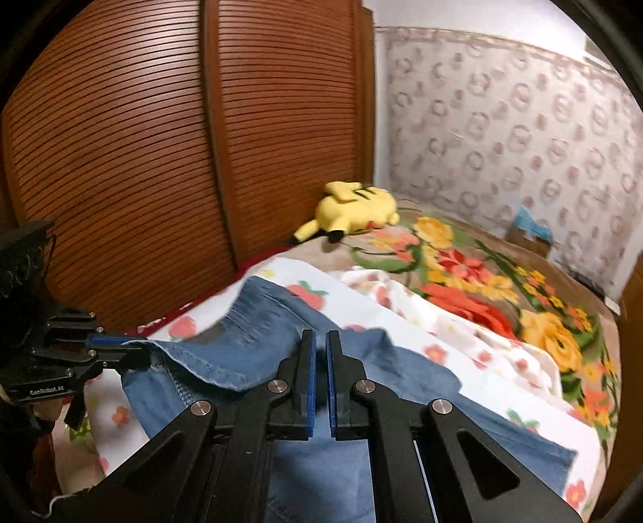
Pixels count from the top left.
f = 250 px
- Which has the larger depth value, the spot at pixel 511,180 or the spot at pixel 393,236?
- the spot at pixel 511,180
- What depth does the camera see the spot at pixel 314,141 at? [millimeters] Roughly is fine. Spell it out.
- eight hundred seventeen millimetres
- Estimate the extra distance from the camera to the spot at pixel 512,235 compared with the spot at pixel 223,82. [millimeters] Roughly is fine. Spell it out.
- seven hundred seventy-seven millimetres
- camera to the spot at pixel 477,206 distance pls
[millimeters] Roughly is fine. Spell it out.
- one thousand five hundred twenty-eight millimetres
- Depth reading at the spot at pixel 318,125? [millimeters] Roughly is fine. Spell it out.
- seven hundred ninety-four millimetres
